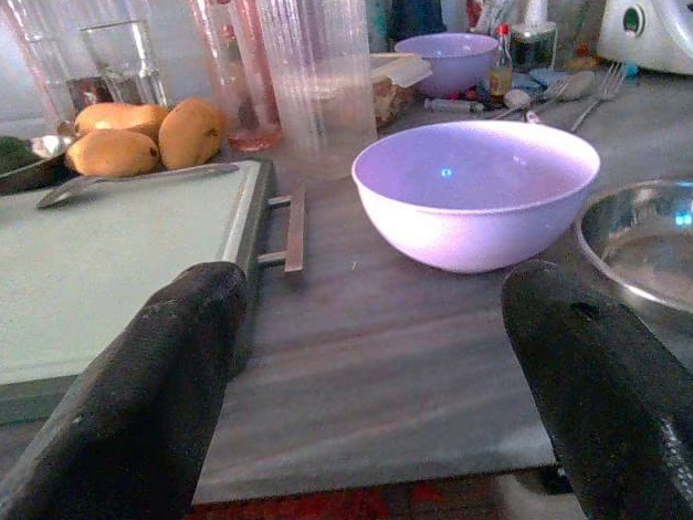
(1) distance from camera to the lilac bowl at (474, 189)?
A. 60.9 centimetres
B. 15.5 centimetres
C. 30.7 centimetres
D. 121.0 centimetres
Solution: C
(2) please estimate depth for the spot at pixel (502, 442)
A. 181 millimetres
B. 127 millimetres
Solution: A
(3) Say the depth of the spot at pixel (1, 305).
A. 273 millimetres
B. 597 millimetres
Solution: A
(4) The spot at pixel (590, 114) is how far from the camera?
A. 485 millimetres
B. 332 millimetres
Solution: A
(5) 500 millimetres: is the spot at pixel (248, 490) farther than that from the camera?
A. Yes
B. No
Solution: B
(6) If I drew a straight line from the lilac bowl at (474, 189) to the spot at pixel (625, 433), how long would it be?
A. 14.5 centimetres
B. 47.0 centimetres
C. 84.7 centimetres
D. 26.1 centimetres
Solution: D
